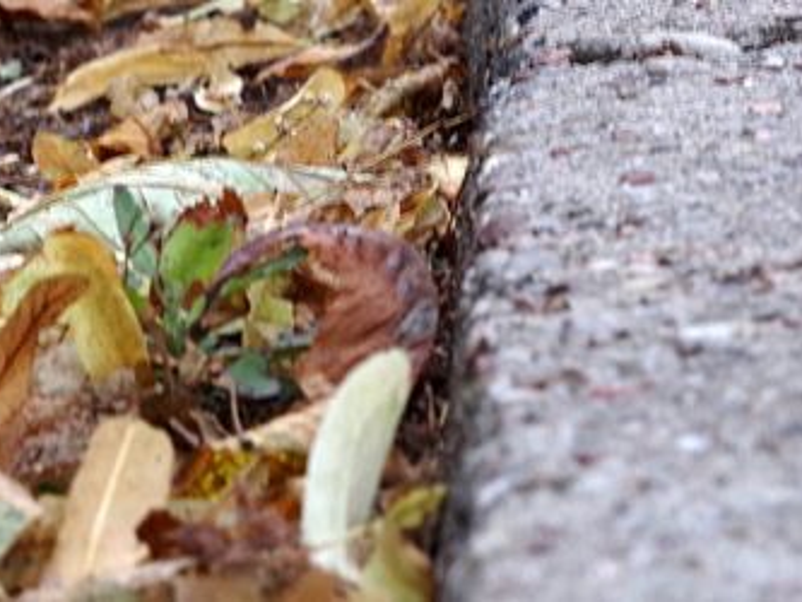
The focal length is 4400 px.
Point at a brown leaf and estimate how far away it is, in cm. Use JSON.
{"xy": [352, 297], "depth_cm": 87.2}
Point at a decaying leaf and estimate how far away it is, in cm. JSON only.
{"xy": [150, 198], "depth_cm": 105.7}
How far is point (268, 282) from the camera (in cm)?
90.6
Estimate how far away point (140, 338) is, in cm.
87.7
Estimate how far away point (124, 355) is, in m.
0.878
